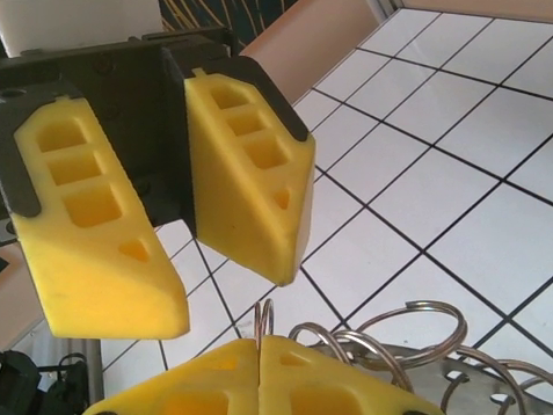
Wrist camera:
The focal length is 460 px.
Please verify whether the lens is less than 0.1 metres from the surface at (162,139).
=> no
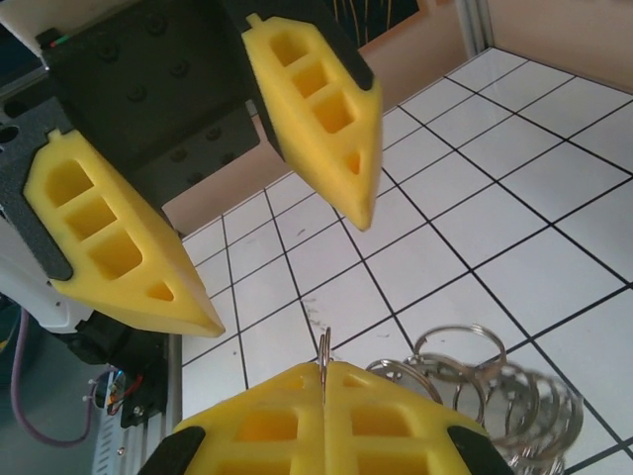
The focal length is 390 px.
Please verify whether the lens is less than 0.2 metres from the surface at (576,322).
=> no
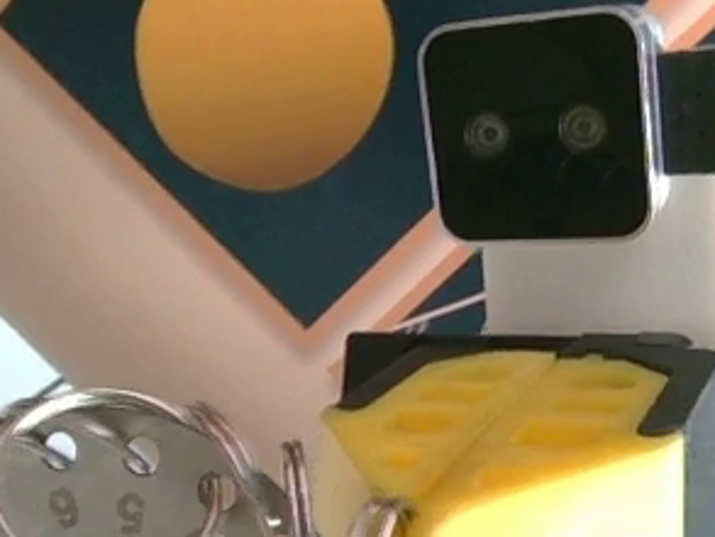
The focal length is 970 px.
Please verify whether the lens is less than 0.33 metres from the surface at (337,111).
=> no
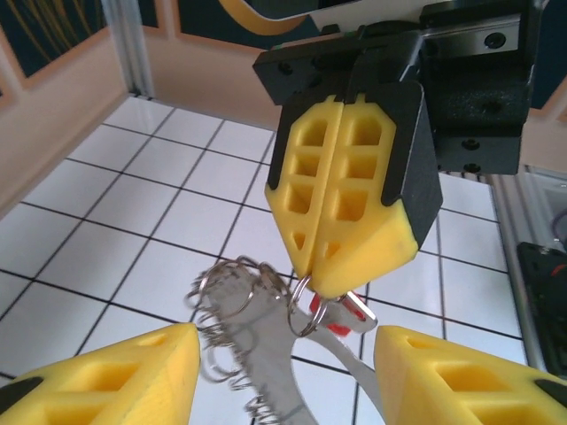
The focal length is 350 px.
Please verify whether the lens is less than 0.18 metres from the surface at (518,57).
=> yes
